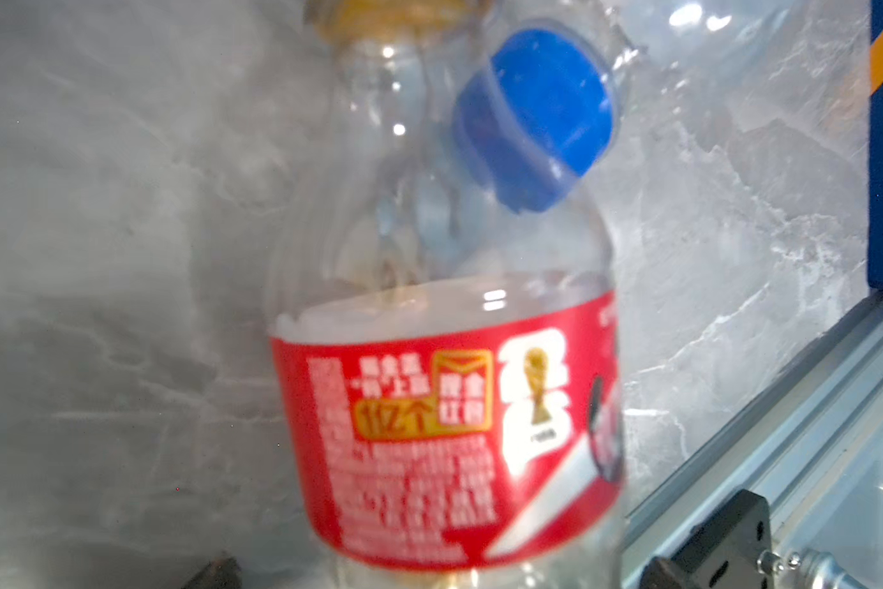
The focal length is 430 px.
If a printer prints this photo starting from its bottom edge, which of the red label at column 441, row 428 or the blue cap at column 540, row 109 gets printed first? Answer: the red label
Sorting by position in the frame with the lowest in the image listed first, which of the red label at column 441, row 428 or the blue cap at column 540, row 109 comes first? Answer: the red label
